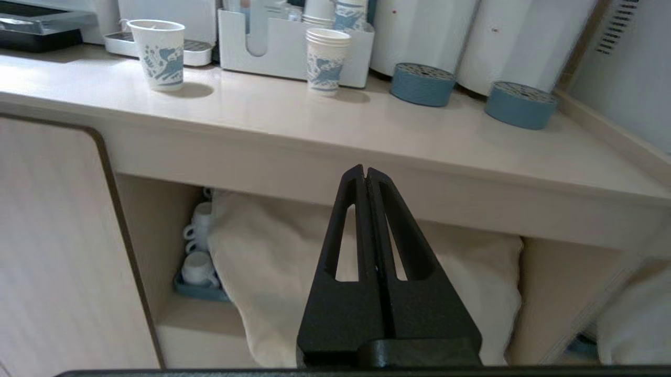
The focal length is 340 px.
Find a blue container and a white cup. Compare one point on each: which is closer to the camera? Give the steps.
Blue container: at (520, 105), depth ≈ 60.4 cm
White cup: at (199, 274), depth ≈ 76.9 cm
Depths: 60.4 < 76.9
Answer: blue container
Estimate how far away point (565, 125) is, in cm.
66.3
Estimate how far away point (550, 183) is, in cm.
45.8
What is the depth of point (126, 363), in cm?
78.8
